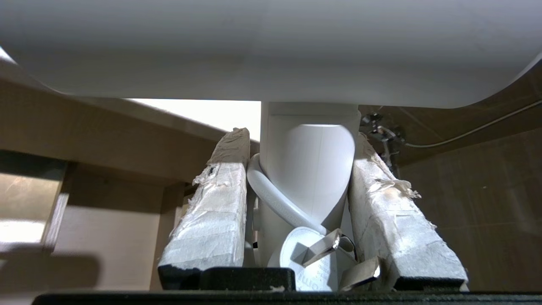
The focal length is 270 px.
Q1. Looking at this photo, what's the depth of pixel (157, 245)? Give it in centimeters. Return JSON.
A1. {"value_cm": 72.9}

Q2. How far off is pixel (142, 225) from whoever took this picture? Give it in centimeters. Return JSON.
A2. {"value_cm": 74.5}

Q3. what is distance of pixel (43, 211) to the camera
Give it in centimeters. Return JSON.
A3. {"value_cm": 61.7}

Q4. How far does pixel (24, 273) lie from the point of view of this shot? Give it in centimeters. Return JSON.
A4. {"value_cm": 57.3}

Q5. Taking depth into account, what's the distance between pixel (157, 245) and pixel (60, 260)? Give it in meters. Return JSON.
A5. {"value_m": 0.207}

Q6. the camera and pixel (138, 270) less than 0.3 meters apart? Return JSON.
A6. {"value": false}

